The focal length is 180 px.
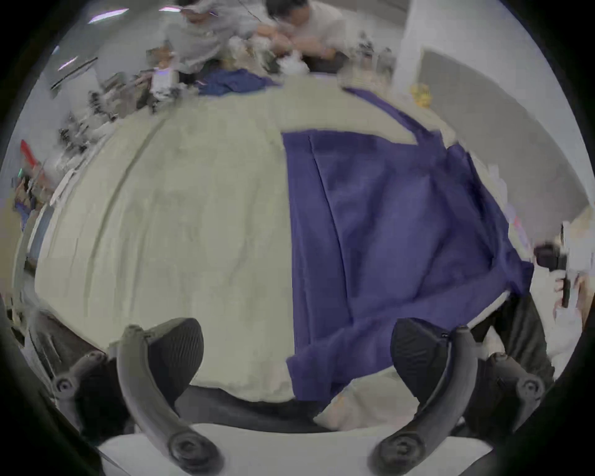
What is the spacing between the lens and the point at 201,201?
9.77 inches

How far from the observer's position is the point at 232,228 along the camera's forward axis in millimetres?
230

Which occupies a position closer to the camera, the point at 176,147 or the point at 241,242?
the point at 241,242

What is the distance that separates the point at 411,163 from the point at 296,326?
37.6 centimetres

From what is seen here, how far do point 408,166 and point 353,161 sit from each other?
12.8 centimetres

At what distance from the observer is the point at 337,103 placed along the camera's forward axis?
0.462m

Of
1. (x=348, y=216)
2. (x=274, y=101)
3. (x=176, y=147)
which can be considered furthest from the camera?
(x=274, y=101)

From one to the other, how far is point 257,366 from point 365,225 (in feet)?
0.739

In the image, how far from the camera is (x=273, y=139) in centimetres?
32.5

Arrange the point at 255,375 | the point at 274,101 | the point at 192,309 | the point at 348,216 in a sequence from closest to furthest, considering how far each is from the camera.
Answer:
the point at 255,375, the point at 192,309, the point at 348,216, the point at 274,101

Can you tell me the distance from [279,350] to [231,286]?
9.3 cm

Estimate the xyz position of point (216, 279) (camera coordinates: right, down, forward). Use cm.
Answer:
(-10.0, 5.1, 20.0)

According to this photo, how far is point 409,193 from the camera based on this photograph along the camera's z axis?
25.4 cm

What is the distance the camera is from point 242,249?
0.218 metres

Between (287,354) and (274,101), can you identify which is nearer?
(287,354)

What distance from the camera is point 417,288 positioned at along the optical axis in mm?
191

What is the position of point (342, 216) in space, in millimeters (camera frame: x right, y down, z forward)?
(62, -30, 236)

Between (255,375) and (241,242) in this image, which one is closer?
(255,375)

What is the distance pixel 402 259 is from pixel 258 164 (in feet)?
0.893

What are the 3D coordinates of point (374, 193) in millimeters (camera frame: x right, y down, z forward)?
(122, -71, 257)

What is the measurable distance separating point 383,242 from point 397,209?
0.067 metres

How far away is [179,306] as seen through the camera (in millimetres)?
182

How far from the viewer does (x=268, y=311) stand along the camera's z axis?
0.189 metres
